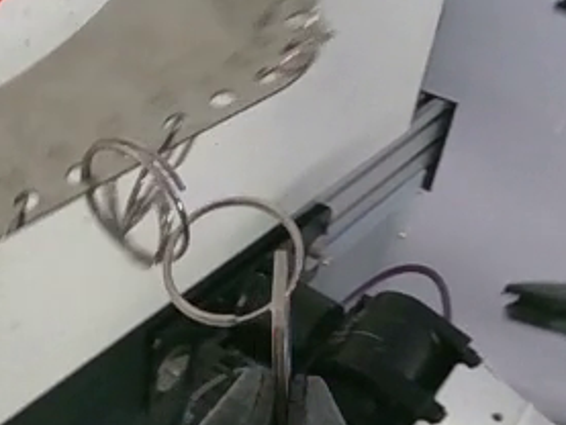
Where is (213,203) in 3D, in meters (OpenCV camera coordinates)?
(-0.039, -0.004, 0.512)

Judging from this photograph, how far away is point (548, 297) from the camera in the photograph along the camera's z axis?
0.20 m

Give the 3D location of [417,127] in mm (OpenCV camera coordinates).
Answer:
(117, -72, 769)

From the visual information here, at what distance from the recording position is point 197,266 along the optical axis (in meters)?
0.53

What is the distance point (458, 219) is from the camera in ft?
2.74

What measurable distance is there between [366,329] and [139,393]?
0.14 m

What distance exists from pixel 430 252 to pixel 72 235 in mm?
523

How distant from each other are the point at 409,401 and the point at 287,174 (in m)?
0.17

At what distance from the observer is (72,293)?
42.9cm

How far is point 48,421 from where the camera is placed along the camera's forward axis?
457mm

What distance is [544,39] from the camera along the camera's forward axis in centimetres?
72.2

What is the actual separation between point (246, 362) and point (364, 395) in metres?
0.10

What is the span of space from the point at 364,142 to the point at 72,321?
0.30 metres

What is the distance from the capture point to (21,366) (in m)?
0.42

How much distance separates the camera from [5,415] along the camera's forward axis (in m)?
0.43

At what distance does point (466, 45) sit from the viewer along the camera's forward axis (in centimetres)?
76.2

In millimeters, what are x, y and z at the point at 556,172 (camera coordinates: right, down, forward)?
(237, -34, 760)
